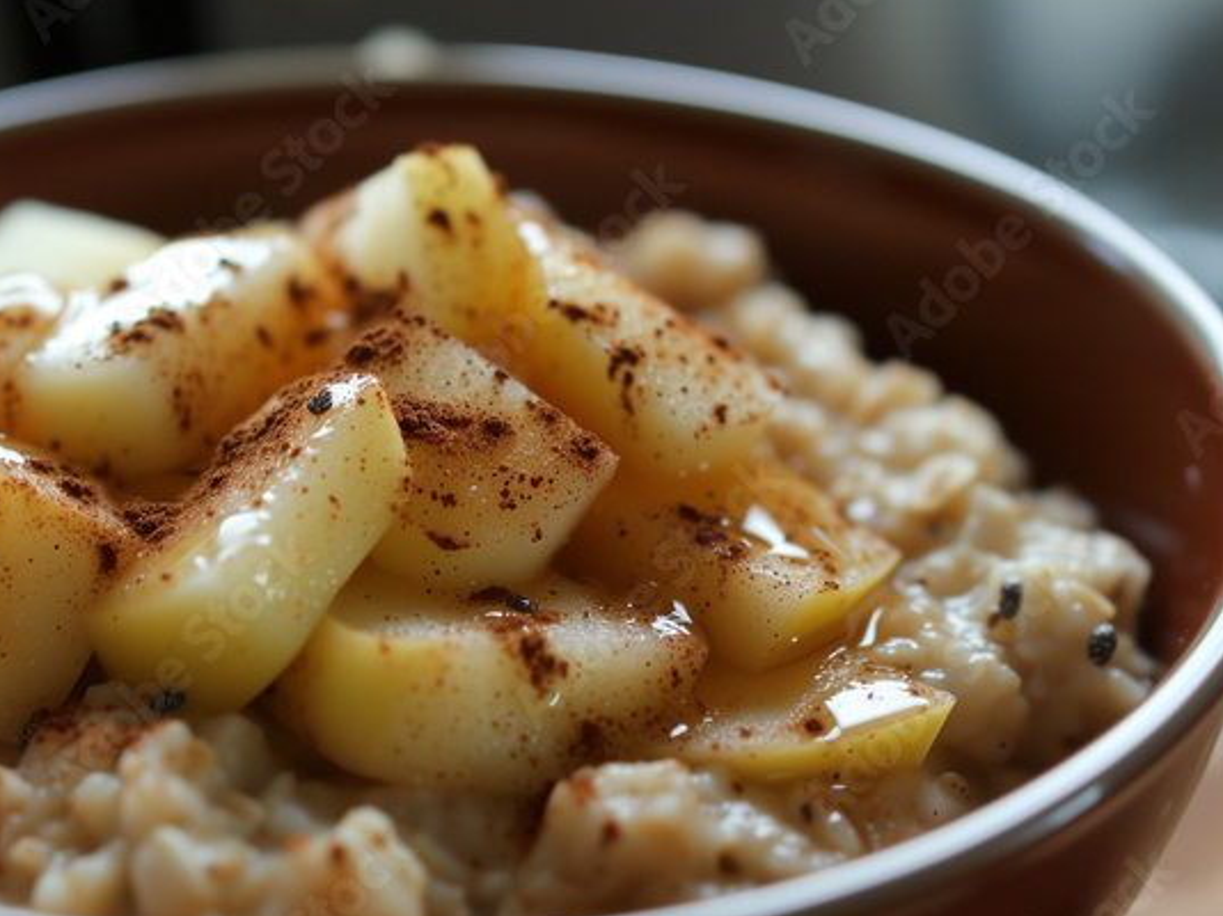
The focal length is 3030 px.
how long the diced apple piece @ [484, 681] is in millimeters?
33
